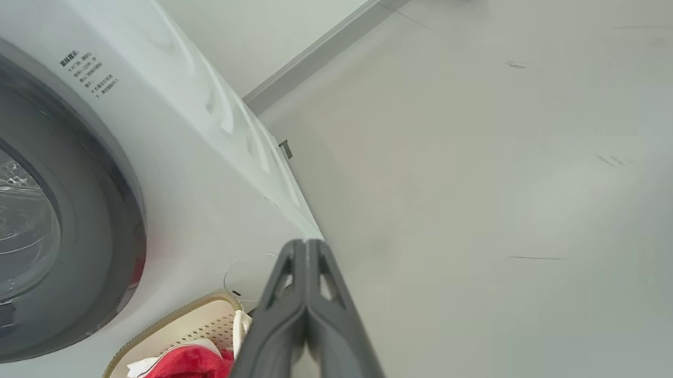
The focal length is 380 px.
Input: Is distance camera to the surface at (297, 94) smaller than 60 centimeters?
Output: Nope.
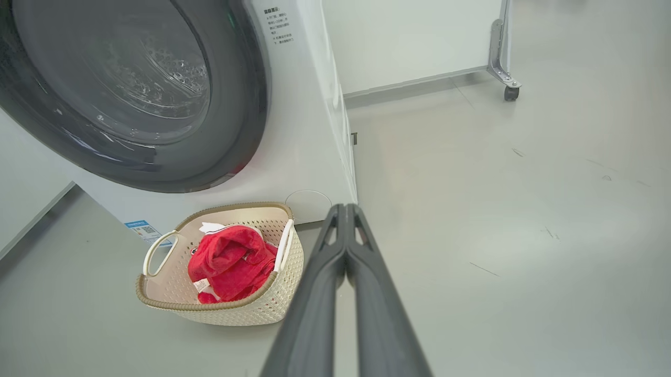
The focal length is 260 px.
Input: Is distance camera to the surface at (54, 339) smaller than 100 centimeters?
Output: Yep.
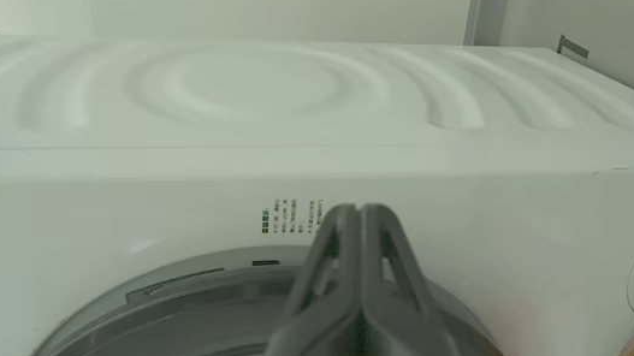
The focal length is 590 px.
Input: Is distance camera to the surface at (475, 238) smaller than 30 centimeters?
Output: Nope.
